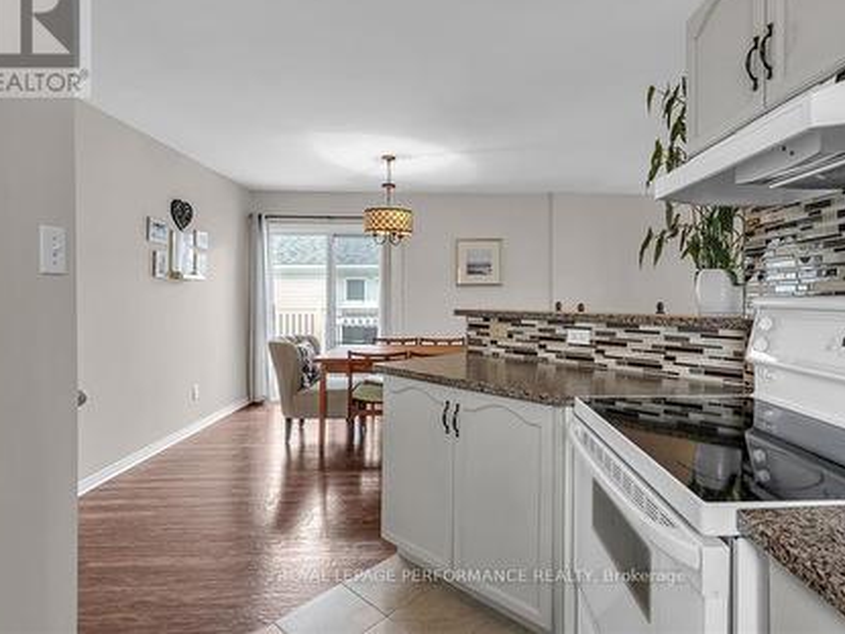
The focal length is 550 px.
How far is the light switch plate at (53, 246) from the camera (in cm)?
124.1
